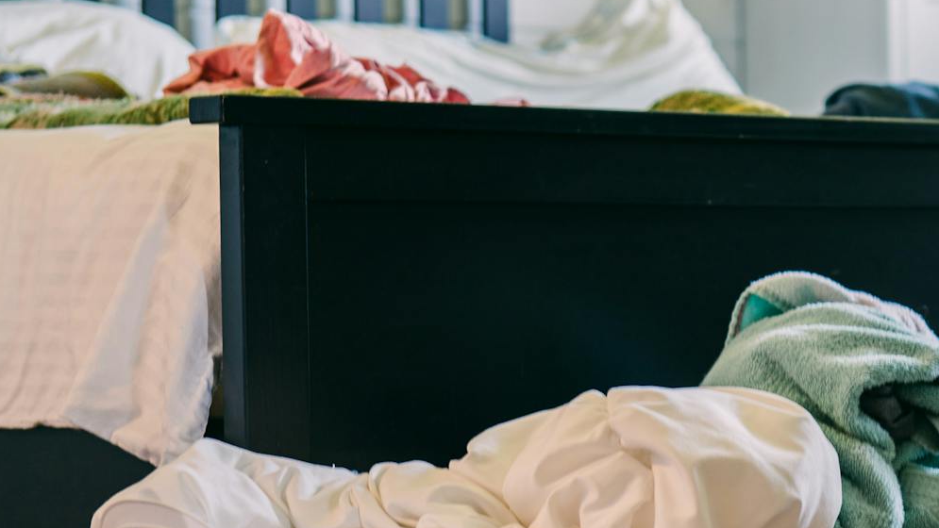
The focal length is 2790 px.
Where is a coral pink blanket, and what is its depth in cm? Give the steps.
Pixel: (304, 67)
Edges: (192, 56), (467, 99)
Apparent size = √((467 − 192)² + (99 − 56)²) = 278 px
True size ≈ 29.8 cm
Depth = focal length × true size / apparent size = 2790 × 29.8 / 278 = 299.1 cm
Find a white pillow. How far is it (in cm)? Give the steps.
Pixel: (562, 63)
Edges: (219, 41), (719, 56)
Apparent size = √((719 − 219)² + (56 − 41)²) = 500 px
True size ≈ 75.8 cm
Depth = focal length × true size / apparent size = 2790 × 75.8 / 500 = 423.0 cm
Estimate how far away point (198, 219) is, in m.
2.51
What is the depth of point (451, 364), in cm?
250.2
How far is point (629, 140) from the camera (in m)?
2.58
